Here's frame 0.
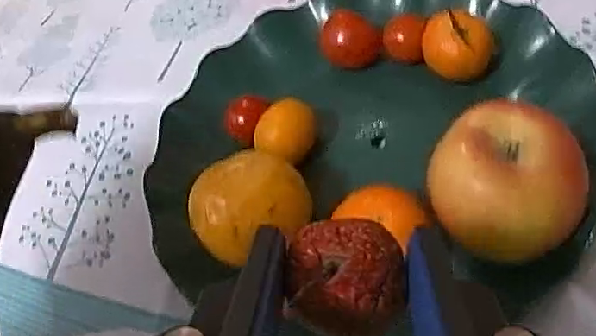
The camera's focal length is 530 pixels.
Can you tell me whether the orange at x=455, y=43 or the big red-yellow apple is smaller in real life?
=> orange
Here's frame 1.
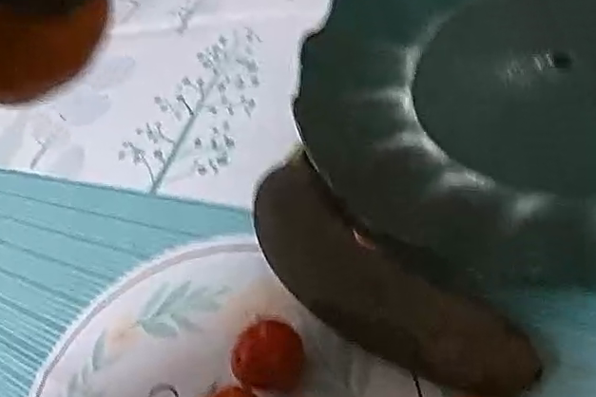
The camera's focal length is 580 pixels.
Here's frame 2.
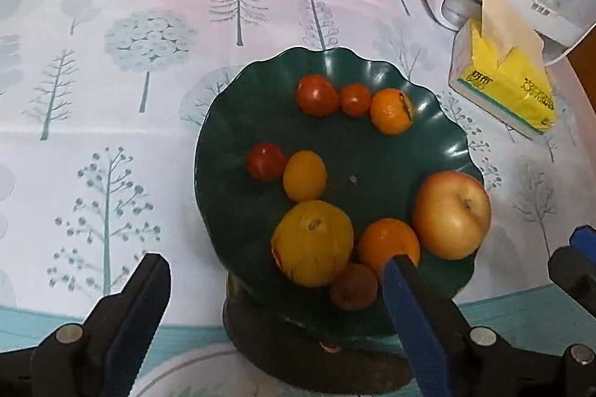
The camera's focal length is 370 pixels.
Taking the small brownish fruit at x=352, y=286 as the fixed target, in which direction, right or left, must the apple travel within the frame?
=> left
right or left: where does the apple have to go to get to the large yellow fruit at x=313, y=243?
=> left
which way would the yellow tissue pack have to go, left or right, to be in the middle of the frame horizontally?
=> left
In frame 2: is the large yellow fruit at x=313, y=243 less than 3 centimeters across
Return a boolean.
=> False
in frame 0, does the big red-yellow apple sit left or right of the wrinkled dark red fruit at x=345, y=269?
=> right
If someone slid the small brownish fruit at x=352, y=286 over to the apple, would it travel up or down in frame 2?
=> up
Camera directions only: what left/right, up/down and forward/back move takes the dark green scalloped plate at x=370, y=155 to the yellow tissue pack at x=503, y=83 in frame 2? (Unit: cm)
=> right 16.6, then up 8.0, then forward 3.1
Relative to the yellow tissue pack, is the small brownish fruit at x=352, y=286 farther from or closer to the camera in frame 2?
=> closer
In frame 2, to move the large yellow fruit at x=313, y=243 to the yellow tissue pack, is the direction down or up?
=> up
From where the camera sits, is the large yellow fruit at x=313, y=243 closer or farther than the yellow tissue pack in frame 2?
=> closer
